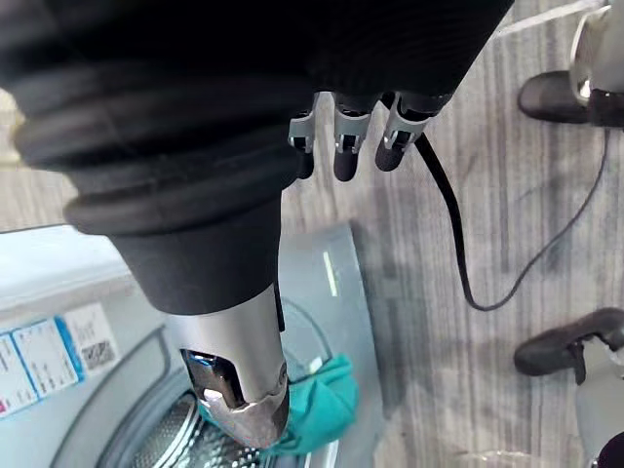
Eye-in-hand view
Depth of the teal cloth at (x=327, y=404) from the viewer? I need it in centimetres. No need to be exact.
49 centimetres.
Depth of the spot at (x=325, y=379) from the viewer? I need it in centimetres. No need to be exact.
53 centimetres.
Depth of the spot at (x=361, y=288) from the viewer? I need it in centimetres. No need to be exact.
67 centimetres.
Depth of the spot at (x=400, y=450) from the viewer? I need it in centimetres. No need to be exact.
73 centimetres.
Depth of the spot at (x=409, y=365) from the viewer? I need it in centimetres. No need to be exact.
66 centimetres.
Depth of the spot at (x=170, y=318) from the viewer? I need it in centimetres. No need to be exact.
7 centimetres.
